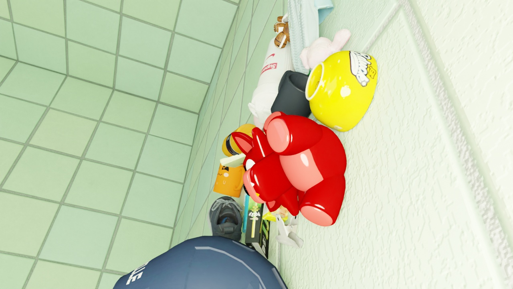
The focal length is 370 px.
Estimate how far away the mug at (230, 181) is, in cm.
104.1
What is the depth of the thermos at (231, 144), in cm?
107.8
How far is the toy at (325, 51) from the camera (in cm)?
63.5
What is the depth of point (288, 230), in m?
0.599
